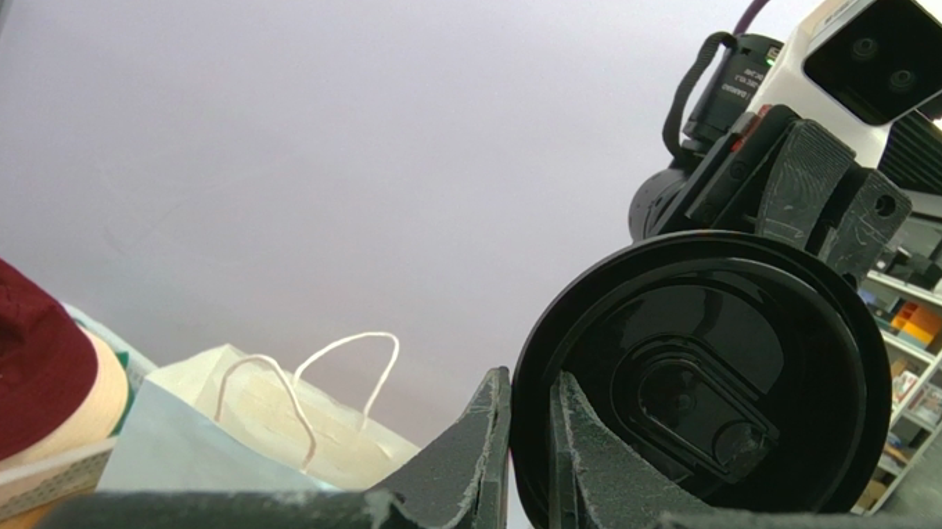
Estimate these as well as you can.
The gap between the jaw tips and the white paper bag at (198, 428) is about 38.6 centimetres.
